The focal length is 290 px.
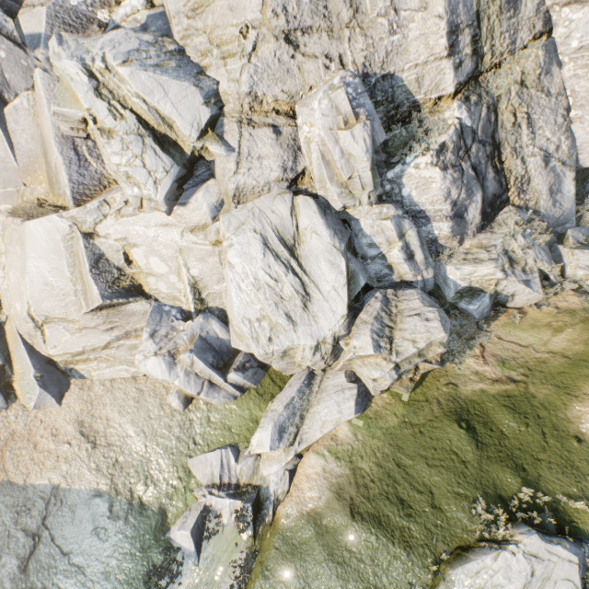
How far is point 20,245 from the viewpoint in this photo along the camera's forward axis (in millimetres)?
11953

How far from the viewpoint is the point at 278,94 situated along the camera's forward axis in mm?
10141

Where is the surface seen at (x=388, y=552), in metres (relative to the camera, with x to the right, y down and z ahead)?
(2.66, 7.27, 8.29)

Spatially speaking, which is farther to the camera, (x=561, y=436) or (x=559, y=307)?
(x=559, y=307)

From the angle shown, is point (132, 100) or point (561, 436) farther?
point (132, 100)

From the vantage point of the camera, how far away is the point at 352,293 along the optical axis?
10.5 metres

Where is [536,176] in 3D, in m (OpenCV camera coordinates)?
(9.55, -4.67, 11.64)

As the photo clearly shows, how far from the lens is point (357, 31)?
974 centimetres

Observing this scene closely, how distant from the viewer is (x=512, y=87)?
10633 mm

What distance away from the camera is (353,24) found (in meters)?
9.69

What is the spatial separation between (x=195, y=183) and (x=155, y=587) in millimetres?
14367

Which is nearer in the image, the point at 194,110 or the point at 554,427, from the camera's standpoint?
the point at 554,427

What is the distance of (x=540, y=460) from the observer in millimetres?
8469

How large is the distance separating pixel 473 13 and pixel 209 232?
11.6 metres

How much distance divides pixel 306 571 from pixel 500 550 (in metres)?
5.32

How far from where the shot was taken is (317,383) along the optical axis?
38.4 feet

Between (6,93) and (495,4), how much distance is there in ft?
58.3

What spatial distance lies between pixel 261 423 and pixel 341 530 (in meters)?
4.17

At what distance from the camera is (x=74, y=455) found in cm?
1216

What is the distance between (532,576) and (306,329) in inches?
331

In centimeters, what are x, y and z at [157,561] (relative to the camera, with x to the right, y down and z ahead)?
(-483, 944, 1040)
